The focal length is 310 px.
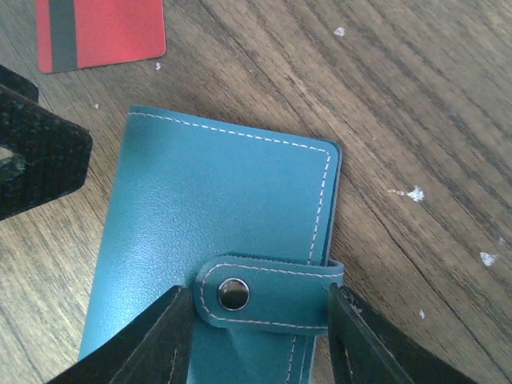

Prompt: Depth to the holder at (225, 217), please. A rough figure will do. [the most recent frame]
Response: ~10 cm

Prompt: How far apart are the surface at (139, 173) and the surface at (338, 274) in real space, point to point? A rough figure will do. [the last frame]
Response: ~7 cm

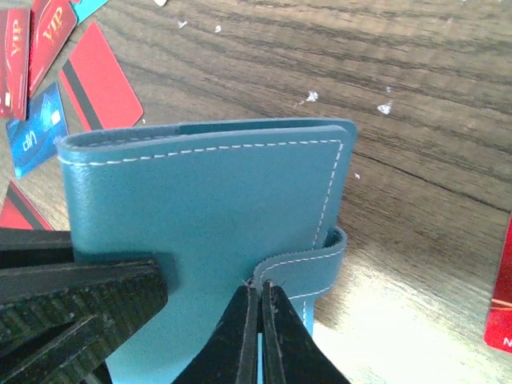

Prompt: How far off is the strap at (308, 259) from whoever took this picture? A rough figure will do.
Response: ~10 cm

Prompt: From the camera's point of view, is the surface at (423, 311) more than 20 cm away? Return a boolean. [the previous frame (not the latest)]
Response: false

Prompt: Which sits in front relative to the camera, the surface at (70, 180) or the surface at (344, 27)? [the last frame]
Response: the surface at (70, 180)

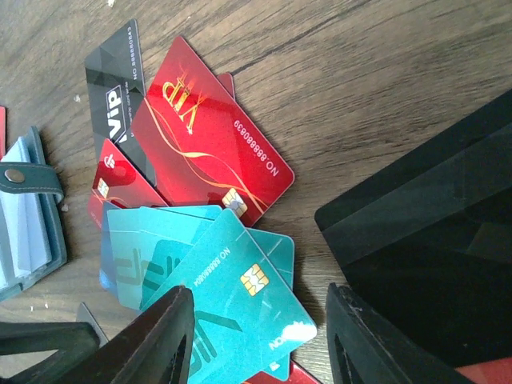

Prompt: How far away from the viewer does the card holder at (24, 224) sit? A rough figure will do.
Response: ~23 cm

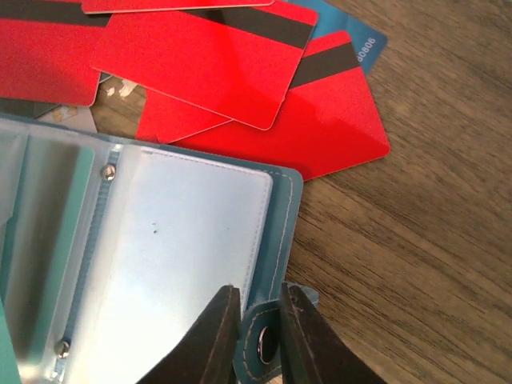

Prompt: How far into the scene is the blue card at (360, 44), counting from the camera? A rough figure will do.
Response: ~12 cm

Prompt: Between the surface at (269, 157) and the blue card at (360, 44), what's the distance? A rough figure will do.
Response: ~6 cm

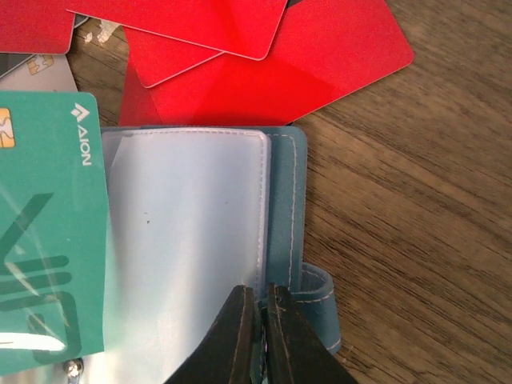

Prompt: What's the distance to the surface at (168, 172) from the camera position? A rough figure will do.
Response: ~10 cm

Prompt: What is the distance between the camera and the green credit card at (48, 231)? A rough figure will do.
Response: ~9 cm

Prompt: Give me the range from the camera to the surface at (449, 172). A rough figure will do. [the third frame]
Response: ~8 cm

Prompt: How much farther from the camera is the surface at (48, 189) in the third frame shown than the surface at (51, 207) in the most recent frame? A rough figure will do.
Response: 10 cm

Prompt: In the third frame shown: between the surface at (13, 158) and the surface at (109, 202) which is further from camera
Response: the surface at (13, 158)

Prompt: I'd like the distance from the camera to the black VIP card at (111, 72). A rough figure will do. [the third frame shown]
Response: ~17 cm

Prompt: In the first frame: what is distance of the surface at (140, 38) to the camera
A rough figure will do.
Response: ~13 cm

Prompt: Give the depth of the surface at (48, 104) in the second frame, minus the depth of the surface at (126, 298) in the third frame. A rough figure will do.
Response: 8 cm

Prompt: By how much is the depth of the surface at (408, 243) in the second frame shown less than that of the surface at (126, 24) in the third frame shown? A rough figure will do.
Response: 3 cm

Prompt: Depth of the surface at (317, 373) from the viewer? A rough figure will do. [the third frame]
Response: ~11 cm

